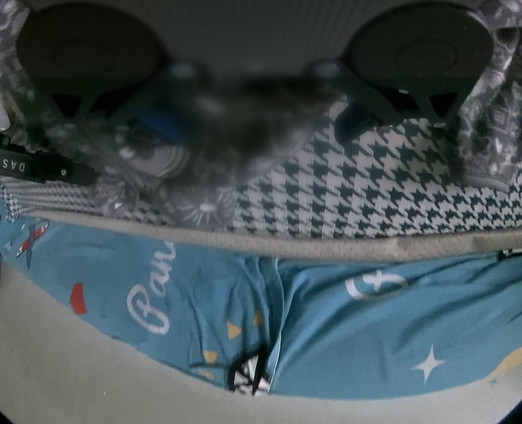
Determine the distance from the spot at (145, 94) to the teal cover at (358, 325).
10.5 inches
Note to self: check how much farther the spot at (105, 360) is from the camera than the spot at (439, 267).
3.7 inches
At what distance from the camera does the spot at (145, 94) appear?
2.7 inches
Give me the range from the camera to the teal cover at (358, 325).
8.5 inches
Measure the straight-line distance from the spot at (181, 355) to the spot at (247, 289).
4.9 inches
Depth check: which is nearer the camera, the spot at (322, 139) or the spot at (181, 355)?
the spot at (322, 139)
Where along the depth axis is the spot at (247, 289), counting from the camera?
10.4 inches
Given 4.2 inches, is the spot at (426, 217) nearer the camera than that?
no
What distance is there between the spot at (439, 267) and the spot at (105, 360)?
21.7 inches
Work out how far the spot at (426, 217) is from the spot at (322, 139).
5.6 inches
